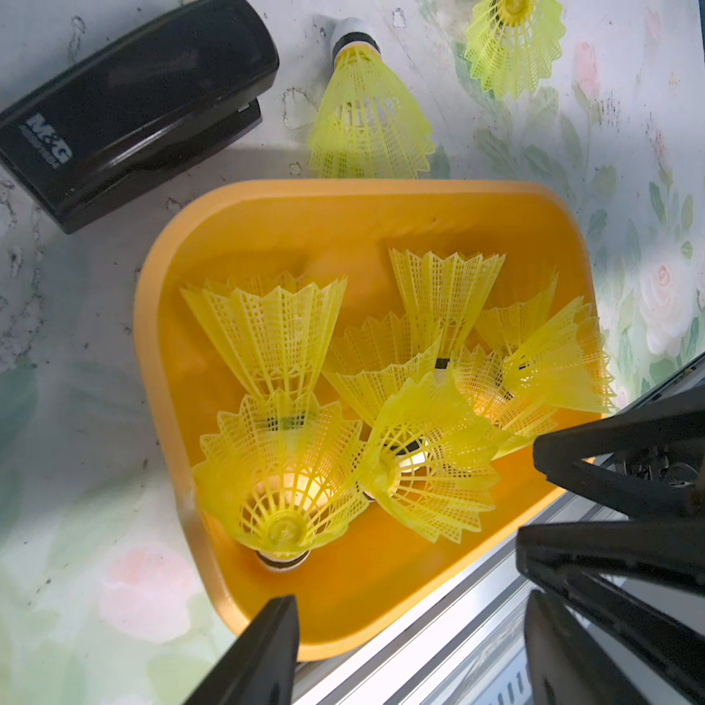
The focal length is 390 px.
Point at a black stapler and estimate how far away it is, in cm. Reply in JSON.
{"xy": [136, 103], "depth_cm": 13.6}
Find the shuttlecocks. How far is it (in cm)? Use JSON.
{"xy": [281, 506], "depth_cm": 15.5}
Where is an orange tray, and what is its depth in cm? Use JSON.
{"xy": [346, 195], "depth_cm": 15.1}
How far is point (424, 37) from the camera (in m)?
0.255
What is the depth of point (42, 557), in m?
0.150
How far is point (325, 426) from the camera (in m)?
0.169
